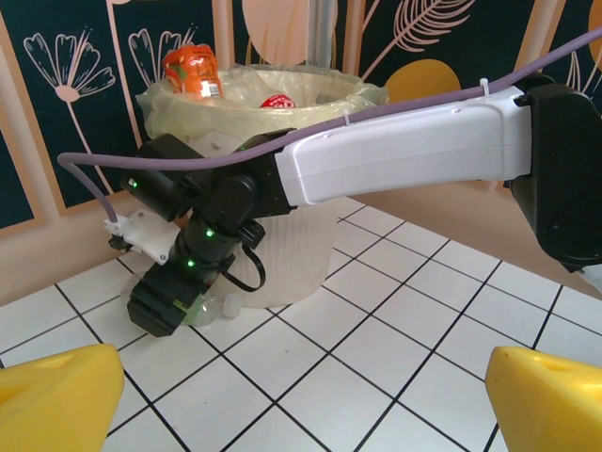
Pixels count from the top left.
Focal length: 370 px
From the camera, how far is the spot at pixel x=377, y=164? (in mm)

The camera is 277 mm from the spot at pixel x=377, y=164.

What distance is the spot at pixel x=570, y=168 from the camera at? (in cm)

22.9 cm or so.

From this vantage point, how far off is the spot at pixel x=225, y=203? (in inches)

Roughly 12.8 in from the viewpoint.

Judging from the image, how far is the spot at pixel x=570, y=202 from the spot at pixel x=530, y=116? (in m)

About 0.062 m.

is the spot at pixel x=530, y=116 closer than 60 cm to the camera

Yes

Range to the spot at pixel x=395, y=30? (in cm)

Maybe 73.3 cm.

